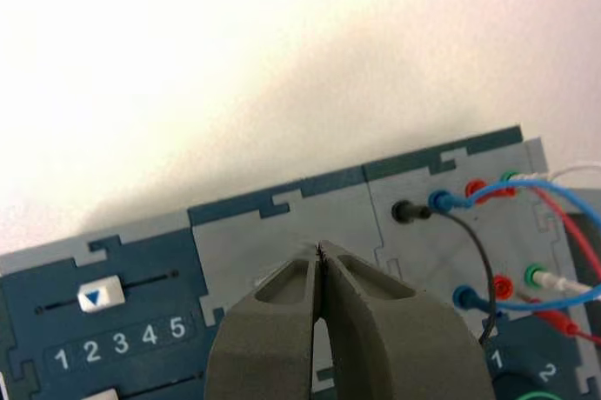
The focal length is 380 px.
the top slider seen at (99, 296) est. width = 1.5 centimetres
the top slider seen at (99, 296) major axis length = 2.2 centimetres
